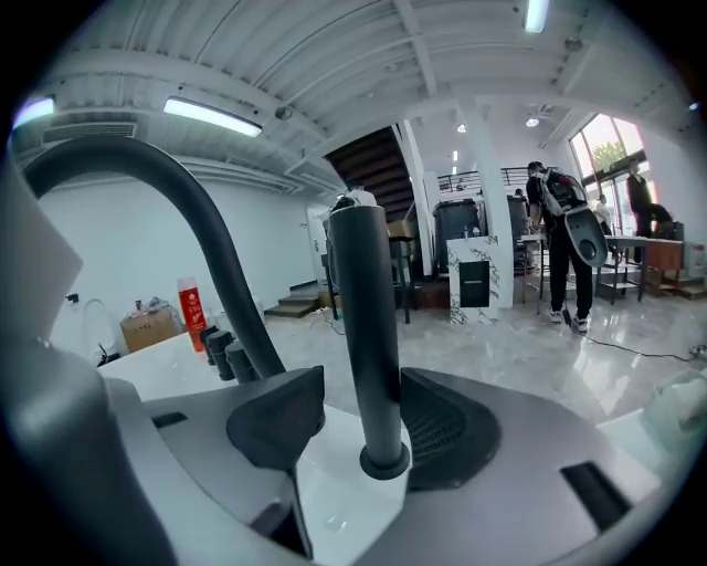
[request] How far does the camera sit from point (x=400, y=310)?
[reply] It's about 2.35 meters away.
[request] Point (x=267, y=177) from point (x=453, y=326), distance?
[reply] 4.07 meters or so.
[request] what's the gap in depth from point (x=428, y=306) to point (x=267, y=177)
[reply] Just about 0.65 meters.
